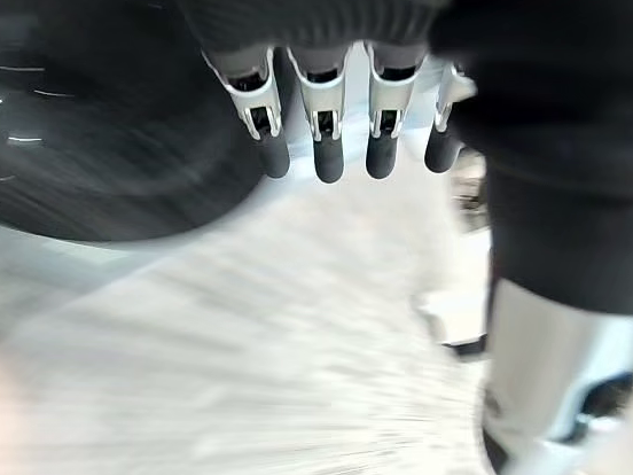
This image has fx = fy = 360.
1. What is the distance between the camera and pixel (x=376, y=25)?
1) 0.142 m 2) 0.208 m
1
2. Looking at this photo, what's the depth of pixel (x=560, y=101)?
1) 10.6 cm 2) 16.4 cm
1
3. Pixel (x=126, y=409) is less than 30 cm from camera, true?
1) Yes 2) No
2
